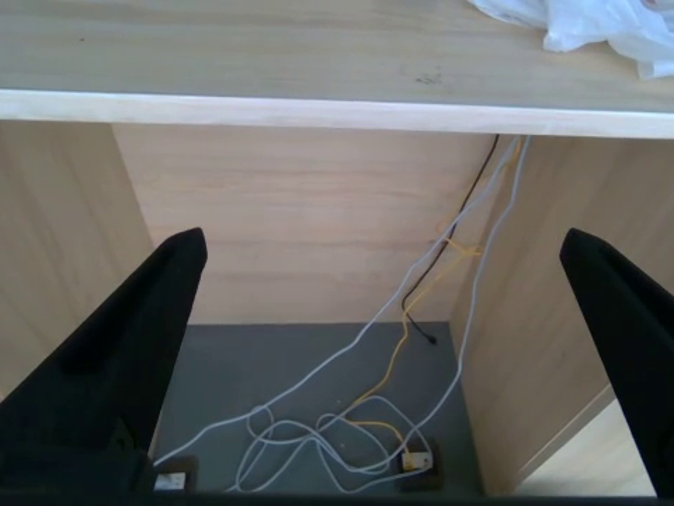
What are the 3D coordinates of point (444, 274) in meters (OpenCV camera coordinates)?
(0.260, 0.055, 1.129)

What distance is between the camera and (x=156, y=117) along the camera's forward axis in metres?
0.263

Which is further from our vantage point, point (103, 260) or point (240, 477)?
point (240, 477)

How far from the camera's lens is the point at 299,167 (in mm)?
896

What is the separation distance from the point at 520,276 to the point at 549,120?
0.640 meters

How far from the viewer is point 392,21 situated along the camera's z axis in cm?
36.2

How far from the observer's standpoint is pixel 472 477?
1.039 metres

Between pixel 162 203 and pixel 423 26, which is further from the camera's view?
pixel 162 203

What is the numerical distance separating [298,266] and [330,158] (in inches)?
12.18

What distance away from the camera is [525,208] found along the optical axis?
0.835 meters

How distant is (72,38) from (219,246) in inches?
29.37

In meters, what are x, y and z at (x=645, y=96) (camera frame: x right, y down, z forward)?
(0.190, -0.096, 0.286)

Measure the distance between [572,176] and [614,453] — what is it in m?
0.450

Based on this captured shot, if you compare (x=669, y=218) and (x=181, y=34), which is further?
(x=669, y=218)

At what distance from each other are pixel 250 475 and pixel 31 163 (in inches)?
29.78

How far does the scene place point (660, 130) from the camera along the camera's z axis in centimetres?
27.6

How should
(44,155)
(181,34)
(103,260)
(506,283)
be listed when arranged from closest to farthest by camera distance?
(181,34)
(44,155)
(103,260)
(506,283)

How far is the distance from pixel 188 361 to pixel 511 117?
1.102 metres

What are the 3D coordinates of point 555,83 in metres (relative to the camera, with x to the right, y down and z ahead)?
(0.138, -0.106, 0.296)

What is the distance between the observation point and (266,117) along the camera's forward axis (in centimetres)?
26.4

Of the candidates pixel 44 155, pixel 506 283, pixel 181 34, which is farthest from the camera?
pixel 506 283

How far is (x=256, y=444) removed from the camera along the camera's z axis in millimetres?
1068

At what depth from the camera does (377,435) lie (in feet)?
3.568
